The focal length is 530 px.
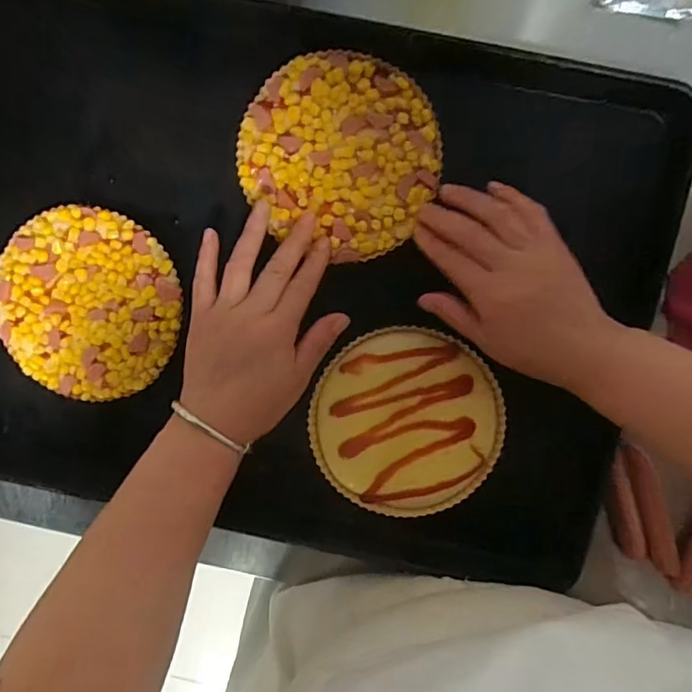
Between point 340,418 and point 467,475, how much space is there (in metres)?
0.110

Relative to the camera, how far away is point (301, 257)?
1.247ft

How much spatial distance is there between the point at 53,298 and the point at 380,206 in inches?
10.40

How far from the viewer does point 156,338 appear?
16.40 inches

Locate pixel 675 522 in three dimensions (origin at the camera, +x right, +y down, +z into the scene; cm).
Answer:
(26.3, 14.1, 42.3)

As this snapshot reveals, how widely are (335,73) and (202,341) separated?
21.3 centimetres

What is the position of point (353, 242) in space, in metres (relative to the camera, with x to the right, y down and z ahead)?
(0.005, -0.078, 0.397)

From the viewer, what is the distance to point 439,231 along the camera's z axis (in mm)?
365

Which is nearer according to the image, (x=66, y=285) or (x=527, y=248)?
(x=527, y=248)

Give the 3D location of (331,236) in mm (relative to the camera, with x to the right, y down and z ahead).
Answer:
(-11, -82, 396)

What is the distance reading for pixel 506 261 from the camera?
34.3cm

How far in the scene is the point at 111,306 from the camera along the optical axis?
41.5cm

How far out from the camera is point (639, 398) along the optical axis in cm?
33.4

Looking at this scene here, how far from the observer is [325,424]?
423mm

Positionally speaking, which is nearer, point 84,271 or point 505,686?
point 505,686

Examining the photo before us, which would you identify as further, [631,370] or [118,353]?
[118,353]

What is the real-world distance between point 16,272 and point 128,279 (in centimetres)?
8.5

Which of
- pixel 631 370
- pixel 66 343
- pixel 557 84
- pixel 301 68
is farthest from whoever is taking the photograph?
pixel 557 84

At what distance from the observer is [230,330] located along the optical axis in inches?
14.13

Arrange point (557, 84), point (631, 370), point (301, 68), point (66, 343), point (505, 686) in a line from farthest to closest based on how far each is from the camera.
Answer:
point (557, 84) > point (66, 343) > point (301, 68) > point (631, 370) > point (505, 686)

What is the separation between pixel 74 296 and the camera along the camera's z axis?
414 mm

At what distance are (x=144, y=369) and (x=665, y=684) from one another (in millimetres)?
375

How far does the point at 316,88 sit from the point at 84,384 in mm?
288
